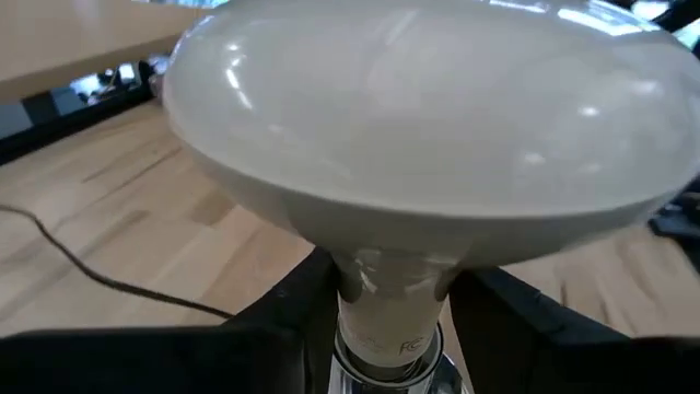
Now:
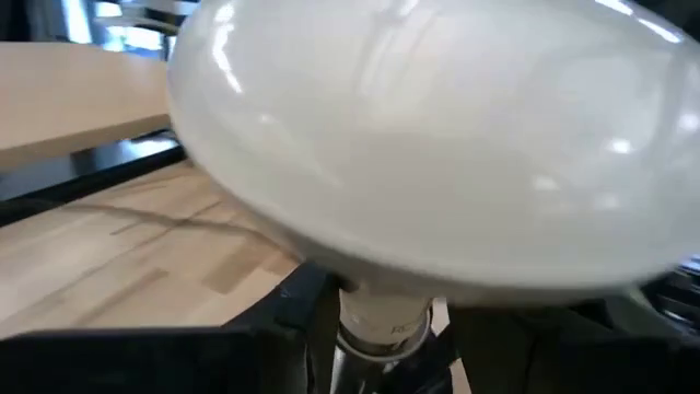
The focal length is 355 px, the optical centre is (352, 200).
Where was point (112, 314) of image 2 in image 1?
[95, 258]
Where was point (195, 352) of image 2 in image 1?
on the gripper
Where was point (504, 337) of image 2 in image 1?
on the gripper
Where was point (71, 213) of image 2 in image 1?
[37, 162]
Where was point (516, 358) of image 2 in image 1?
on the gripper
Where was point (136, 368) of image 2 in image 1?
on the gripper
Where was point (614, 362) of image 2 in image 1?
on the gripper
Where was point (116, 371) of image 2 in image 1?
on the gripper
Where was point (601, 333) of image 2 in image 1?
on the gripper
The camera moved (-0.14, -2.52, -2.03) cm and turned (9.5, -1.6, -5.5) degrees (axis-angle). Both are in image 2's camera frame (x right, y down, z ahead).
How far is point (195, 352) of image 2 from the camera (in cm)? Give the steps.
Match in image 1: it moves with the camera, so can't triangulate
Estimated depth: about 3.6 cm
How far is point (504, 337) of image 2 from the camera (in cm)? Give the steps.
Match in image 1: it moves with the camera, so can't triangulate
Estimated depth: about 6.6 cm
